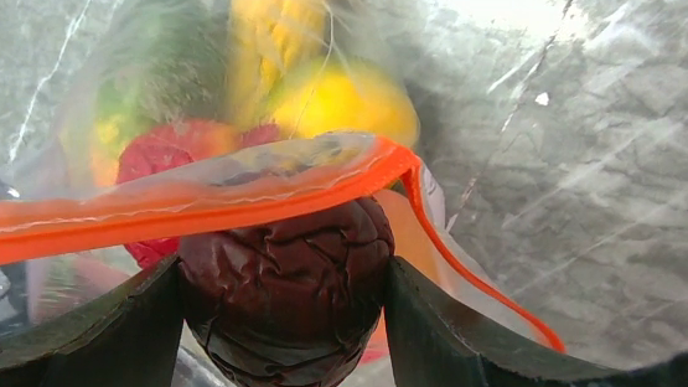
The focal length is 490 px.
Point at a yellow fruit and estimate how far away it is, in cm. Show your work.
Pixel: (279, 5)
Edges: (229, 28), (323, 32)
Apparent span = sqrt((323 - 229)^2 + (32 - 28)^2) = 94 px
Physical span: about 4.6 cm
Distance from the camera = focal length * physical span / apparent span = 490 * 4.6 / 94 = 24.0 cm
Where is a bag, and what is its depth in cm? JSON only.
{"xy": [158, 159], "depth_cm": 18.3}
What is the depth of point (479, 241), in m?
0.236
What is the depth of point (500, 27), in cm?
21.5
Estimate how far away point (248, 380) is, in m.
0.131
